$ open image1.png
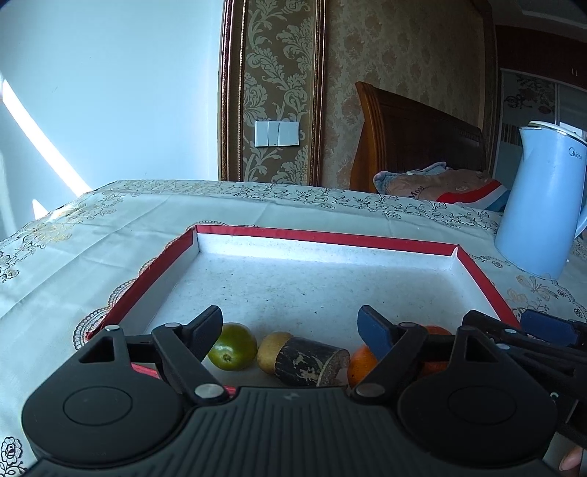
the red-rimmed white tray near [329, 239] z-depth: 30.0cm
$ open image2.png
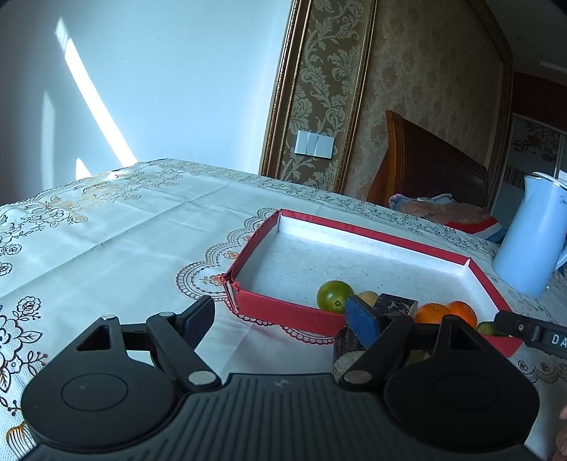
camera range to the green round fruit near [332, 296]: 22.2cm
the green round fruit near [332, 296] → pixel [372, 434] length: 18.5cm
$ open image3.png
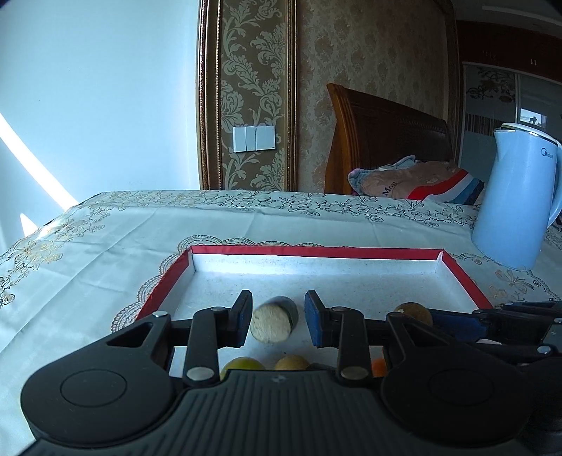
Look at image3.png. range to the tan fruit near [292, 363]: 16.6cm
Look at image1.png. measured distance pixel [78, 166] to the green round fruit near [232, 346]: 84.7cm
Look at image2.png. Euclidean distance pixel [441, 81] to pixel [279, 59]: 122.6cm
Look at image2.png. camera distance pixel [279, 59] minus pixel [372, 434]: 73.5cm
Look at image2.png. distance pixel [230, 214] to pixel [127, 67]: 69.2cm
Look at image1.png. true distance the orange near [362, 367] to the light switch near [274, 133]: 88.6cm
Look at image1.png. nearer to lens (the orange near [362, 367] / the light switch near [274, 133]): The orange
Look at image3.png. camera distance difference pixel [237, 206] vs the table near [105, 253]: 18.3cm
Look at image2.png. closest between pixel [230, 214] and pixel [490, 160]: Pixel [230, 214]
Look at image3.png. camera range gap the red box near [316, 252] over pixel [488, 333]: 18.2cm
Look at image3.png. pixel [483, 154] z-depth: 252.7cm
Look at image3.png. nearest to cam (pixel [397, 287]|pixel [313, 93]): Pixel [397, 287]
